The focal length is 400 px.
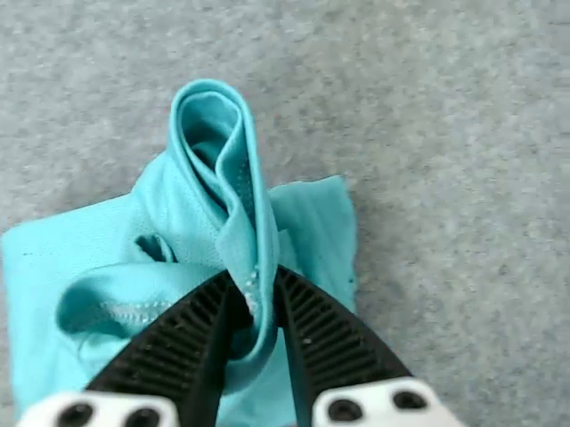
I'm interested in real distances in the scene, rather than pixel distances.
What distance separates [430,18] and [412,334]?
0.614 ft

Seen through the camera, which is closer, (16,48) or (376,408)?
(376,408)

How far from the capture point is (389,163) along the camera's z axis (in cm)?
23.4

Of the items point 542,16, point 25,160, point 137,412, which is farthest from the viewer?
point 542,16

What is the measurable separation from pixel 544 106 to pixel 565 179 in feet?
0.150

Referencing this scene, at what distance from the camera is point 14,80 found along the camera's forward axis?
225 mm

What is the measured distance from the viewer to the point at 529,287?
0.761 ft

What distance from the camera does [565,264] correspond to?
0.235 metres

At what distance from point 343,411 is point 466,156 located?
204 millimetres

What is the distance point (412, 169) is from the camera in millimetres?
235

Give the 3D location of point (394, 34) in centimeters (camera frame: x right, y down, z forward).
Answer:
(7.2, -10.5, 24.4)

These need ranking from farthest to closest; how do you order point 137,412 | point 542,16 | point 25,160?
point 542,16 → point 25,160 → point 137,412

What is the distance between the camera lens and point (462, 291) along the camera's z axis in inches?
9.00

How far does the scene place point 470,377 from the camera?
22.3 cm

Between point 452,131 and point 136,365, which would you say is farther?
point 452,131

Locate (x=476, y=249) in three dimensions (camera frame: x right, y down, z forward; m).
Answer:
(0.115, 0.023, 0.232)

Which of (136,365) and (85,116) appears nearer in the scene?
(136,365)

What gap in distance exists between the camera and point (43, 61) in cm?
22.7

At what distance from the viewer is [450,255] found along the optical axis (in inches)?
9.07

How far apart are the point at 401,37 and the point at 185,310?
21.4 centimetres

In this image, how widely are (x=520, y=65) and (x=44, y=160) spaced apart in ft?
0.929

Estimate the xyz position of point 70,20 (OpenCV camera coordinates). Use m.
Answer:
(-0.116, -0.107, 0.231)

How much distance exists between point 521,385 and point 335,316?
186 mm
